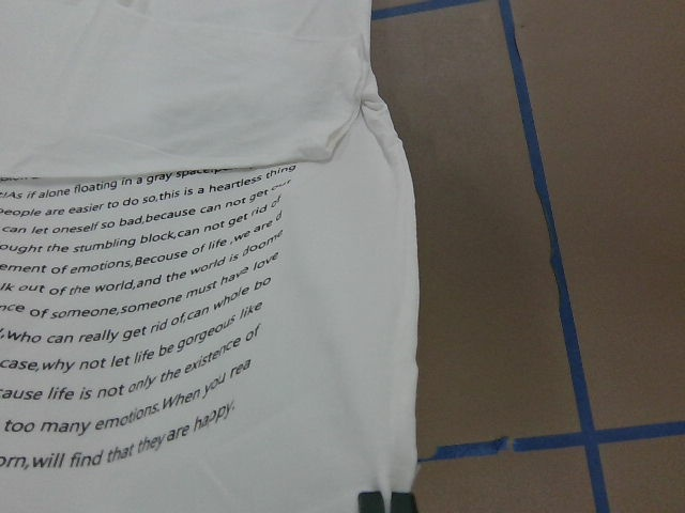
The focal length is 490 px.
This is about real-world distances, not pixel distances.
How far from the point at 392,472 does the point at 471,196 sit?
264mm

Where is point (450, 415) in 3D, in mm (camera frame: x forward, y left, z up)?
(395, -85, -128)

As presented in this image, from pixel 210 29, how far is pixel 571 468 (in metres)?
0.490

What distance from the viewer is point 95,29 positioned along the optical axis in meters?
0.489

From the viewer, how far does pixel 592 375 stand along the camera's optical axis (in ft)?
1.279

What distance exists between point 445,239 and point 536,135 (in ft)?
0.404

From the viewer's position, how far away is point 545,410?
0.389 metres

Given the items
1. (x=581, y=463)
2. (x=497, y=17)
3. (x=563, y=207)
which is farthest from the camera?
(x=497, y=17)

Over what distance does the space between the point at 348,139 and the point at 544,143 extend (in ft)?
0.560

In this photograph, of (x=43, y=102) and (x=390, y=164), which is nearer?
(x=390, y=164)

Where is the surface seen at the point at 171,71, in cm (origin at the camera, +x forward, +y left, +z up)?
(45.3, 15.8, 16.9)

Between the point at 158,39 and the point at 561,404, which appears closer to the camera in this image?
the point at 561,404

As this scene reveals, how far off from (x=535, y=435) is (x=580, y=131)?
258 mm

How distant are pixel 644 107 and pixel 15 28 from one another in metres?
0.610

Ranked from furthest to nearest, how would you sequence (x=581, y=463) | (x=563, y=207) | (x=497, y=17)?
(x=497, y=17)
(x=563, y=207)
(x=581, y=463)

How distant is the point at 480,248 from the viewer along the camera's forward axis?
41.8 centimetres

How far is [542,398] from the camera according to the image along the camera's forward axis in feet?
1.282

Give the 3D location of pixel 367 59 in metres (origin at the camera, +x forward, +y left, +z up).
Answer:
(0.447, -0.021, 0.177)

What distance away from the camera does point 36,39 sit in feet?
1.625

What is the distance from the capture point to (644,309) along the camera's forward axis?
0.395m

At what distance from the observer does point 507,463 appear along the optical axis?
384 mm

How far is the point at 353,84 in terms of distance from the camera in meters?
0.438
